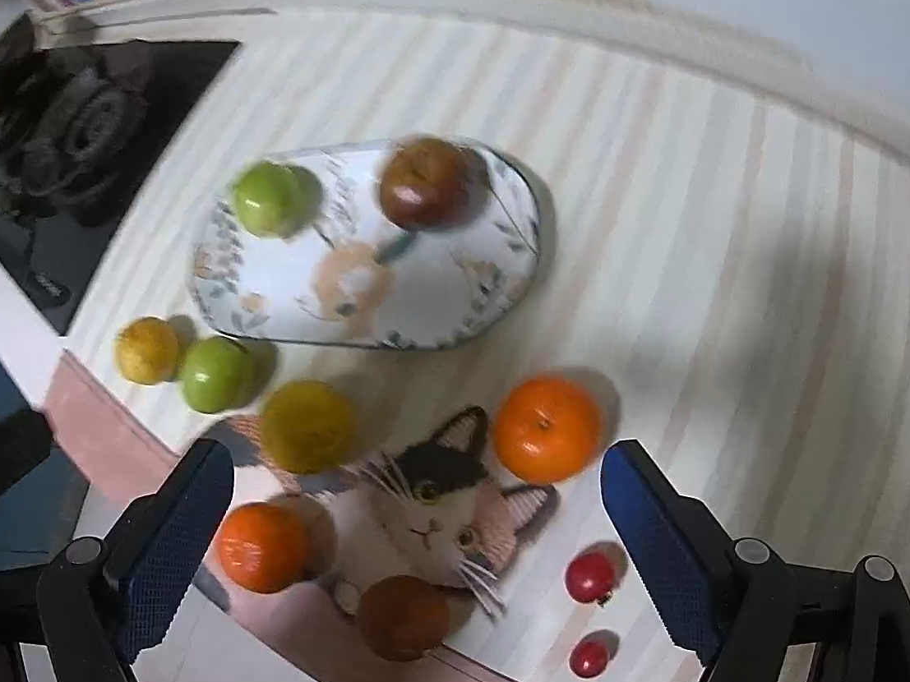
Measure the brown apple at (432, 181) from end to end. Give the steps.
True size ~ 6.1 cm
Endpoints: (432, 137), (432, 228)
Apparent size = 228 - 137 = 91 px
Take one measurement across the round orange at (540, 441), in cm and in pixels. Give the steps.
True size ~ 6.0 cm
Endpoints: (518, 476), (577, 386)
Apparent size = sqrt((577 - 518)**2 + (476 - 386)**2) = 108 px
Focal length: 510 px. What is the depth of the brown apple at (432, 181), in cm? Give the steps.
Depth = focal length * true size / apparent size = 510 * 6.1 / 91 = 34.2 cm
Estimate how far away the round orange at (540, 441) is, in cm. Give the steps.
Depth = focal length * true size / apparent size = 510 * 6.0 / 108 = 28.3 cm
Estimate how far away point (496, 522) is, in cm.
29.6
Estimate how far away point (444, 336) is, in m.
0.321
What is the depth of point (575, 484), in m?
0.290
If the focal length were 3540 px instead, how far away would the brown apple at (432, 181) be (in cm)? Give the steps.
Depth = focal length * true size / apparent size = 3540 * 6.1 / 91 = 237.3 cm
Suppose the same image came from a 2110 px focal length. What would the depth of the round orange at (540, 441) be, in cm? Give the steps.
Depth = focal length * true size / apparent size = 2110 * 6.0 / 108 = 117.2 cm
